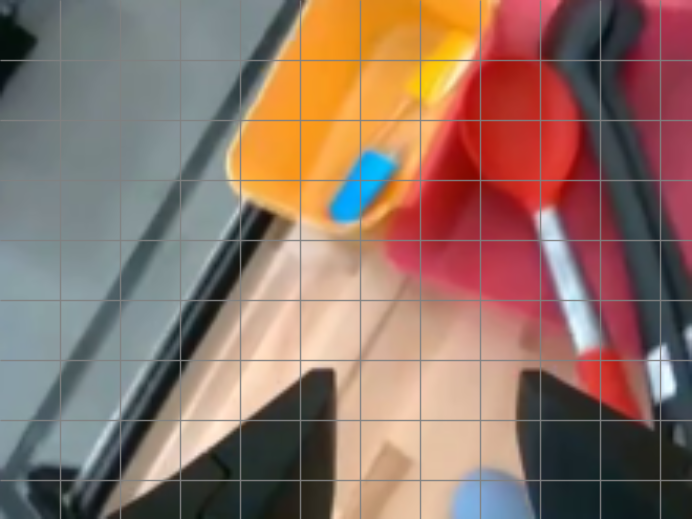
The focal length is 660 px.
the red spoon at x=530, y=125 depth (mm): 414
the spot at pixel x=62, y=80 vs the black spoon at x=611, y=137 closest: black spoon at x=611, y=137
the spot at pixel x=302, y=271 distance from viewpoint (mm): 518
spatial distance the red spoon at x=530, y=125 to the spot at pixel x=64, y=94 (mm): 2351
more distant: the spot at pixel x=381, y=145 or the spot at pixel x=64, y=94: spot at pixel x=64, y=94
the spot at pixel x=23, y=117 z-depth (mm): 2481
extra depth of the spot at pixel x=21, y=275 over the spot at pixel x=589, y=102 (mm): 1768
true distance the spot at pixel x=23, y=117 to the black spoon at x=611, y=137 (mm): 2537
